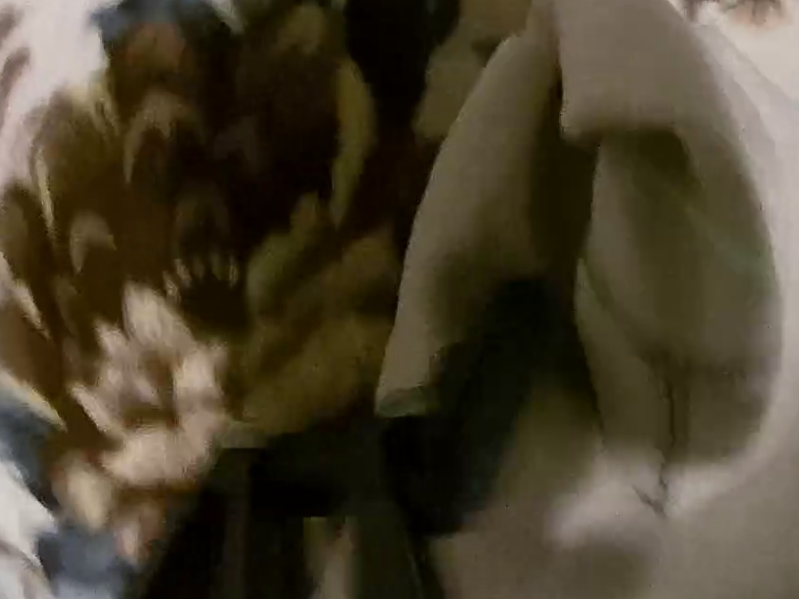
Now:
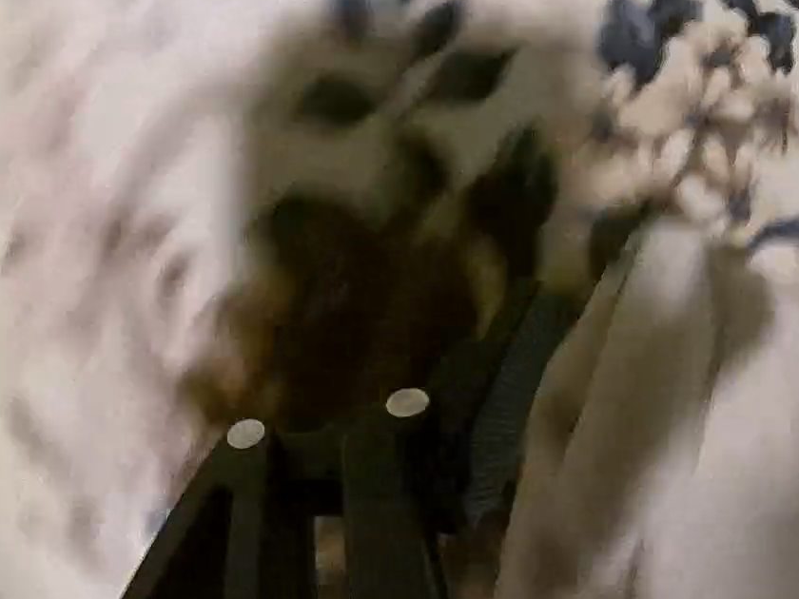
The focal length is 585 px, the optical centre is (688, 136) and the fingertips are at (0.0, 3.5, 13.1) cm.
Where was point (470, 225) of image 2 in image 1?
[342, 40]
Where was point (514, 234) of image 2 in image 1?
[402, 61]
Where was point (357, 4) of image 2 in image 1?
out of view
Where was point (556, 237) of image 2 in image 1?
[450, 73]
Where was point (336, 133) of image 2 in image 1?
out of view
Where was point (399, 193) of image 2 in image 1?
out of view
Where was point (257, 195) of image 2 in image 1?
out of view
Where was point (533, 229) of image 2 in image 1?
[425, 54]
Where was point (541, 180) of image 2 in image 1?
out of view
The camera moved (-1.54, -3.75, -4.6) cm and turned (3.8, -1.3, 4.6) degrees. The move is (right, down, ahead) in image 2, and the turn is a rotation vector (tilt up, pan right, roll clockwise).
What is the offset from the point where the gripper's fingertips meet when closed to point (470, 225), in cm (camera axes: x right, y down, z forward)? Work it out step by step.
In image 1: (342, 40)
Lens distortion: too large to triangulate
Depth by eye ≈ 17.6 cm
Right of the camera ≈ -7.0 cm
Down from the camera ≈ 2.9 cm
From the fingertips = (right, down, depth) - fingertips = (-7.0, 2.9, 17.6) - (0.0, 3.5, 13.1) = (-7.0, -0.6, 4.5) cm
Between the fingers? no
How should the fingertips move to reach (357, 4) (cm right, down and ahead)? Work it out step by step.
In image 1: out of view, so can't triangulate
Depth by eye ≈ 16.2 cm
Right of the camera ≈ -10.6 cm
Down from the camera ≈ -4.2 cm
From the fingertips = (right, down, depth) - fingertips = (-10.6, -4.2, 16.2) - (0.0, 3.5, 13.1) = (-10.6, -7.7, 3.1) cm
Between the fingers? no
